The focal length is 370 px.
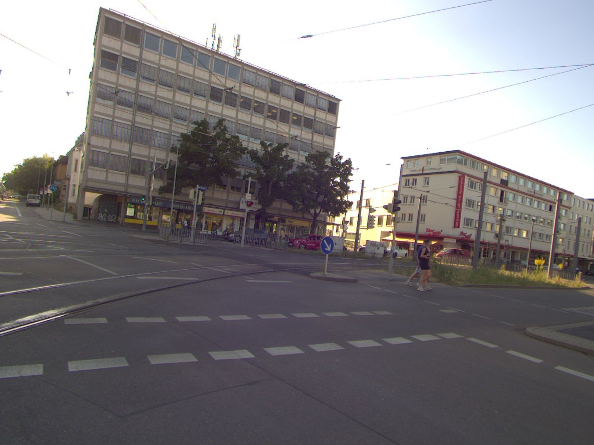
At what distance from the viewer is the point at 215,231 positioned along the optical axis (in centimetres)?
4223

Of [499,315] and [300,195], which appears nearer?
[499,315]

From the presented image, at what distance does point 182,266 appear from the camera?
11.3 meters

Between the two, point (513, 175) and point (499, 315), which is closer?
point (499, 315)

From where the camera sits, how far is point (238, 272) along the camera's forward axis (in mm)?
11515

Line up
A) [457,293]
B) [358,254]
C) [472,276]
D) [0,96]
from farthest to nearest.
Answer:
[358,254] → [472,276] → [0,96] → [457,293]

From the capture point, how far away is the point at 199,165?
40.7m

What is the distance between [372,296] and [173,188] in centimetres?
3001

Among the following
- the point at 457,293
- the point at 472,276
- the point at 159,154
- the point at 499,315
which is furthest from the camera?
the point at 159,154

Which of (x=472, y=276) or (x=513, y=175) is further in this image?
(x=513, y=175)

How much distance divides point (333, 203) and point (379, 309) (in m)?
33.4

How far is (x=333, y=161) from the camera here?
1732 inches

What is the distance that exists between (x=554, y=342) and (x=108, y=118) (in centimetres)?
3883

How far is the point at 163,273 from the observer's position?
9.62 m

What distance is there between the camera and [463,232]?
182 feet

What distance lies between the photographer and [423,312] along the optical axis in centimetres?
853

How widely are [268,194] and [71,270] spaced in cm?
3751

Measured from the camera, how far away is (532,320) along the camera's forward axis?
31.0 feet

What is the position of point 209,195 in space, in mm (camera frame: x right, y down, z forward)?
(-9830, -2905, 41558)

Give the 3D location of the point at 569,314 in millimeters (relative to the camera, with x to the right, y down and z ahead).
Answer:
(8889, 2895, 11783)

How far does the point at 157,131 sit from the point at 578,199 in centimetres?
8384

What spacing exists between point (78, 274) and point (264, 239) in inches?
772

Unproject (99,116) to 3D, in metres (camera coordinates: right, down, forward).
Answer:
(-18.80, -9.69, 35.36)
